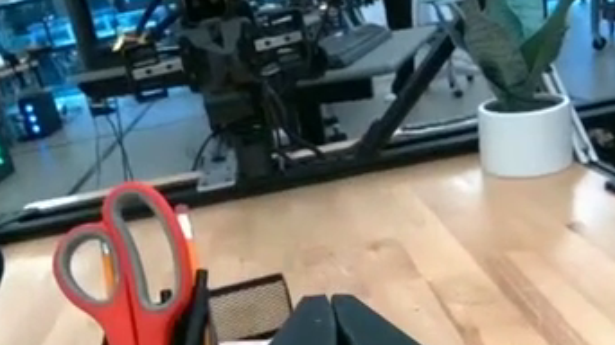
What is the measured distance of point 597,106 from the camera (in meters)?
0.788

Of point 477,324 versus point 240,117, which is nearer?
point 477,324

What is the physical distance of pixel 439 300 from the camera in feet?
1.449

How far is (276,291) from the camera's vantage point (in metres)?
0.410

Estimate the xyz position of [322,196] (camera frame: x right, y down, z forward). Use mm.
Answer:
(17, 30, 702)

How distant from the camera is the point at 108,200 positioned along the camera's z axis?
0.283m

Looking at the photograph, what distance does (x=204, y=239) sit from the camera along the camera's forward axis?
63.5 centimetres

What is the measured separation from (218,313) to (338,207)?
275 mm

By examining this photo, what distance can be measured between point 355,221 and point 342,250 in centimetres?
6.7

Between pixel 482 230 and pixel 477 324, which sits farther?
pixel 482 230

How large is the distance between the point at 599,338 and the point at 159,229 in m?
0.489

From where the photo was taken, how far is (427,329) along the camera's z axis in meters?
0.408

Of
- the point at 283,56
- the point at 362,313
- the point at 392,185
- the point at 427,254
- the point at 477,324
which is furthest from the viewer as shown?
the point at 392,185

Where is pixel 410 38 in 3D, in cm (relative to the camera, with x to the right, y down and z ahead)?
(23.7, -30.8, 139.2)

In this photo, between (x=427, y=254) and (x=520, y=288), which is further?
(x=427, y=254)

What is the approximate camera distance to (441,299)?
0.444m

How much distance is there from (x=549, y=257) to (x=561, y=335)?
0.361 feet

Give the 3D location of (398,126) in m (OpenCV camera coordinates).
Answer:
(0.113, -0.056, 0.747)

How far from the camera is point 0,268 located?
0.325 metres

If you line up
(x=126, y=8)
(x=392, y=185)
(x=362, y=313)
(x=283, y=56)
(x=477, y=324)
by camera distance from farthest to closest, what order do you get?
(x=126, y=8), (x=392, y=185), (x=283, y=56), (x=477, y=324), (x=362, y=313)

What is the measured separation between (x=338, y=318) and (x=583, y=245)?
0.453 m

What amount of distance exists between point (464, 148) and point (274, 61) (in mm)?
289

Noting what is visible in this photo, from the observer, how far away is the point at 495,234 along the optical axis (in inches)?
20.94
